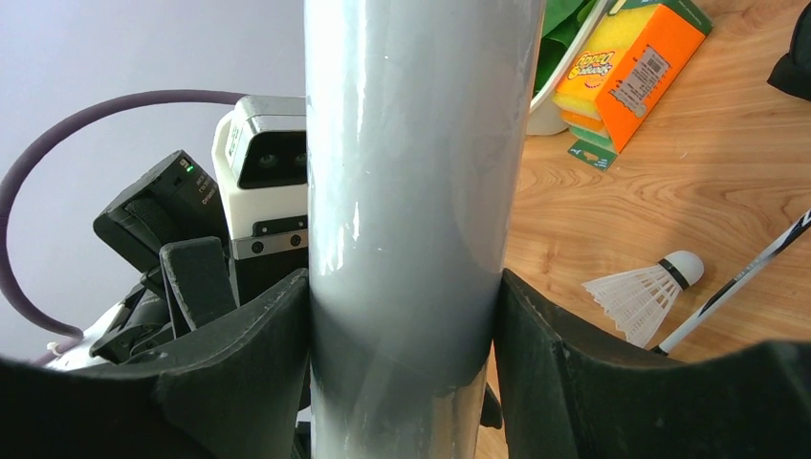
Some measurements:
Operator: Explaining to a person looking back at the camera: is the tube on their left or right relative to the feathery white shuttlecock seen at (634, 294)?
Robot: right
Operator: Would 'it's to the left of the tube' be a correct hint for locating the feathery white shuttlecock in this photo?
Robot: no
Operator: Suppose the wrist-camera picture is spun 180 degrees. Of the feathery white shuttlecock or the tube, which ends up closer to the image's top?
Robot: the feathery white shuttlecock
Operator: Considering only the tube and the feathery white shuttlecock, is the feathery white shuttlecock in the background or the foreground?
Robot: the background
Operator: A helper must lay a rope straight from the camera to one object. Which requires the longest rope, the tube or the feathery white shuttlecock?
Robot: the feathery white shuttlecock
